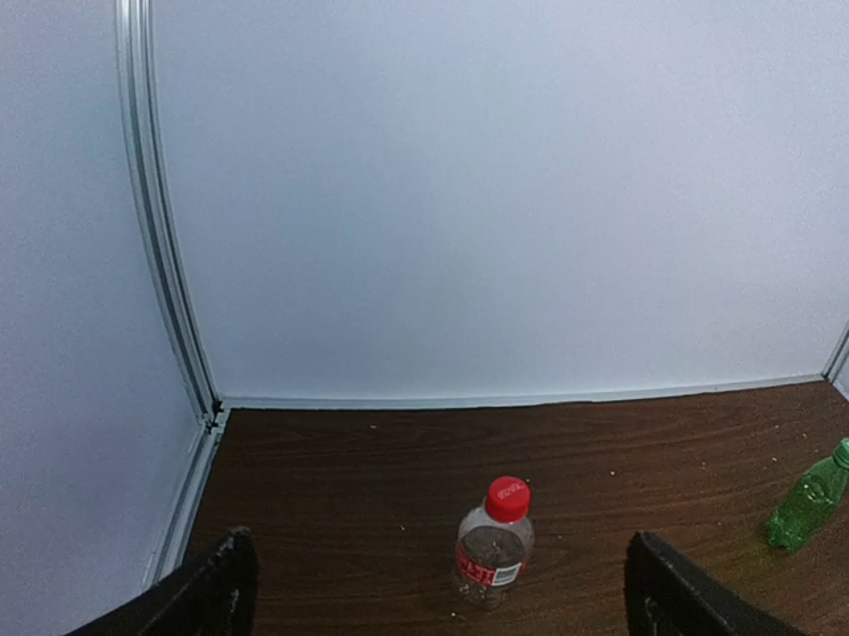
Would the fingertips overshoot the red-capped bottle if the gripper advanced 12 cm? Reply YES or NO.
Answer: NO
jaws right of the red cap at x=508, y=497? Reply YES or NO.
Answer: NO
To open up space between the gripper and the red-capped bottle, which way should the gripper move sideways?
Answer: left
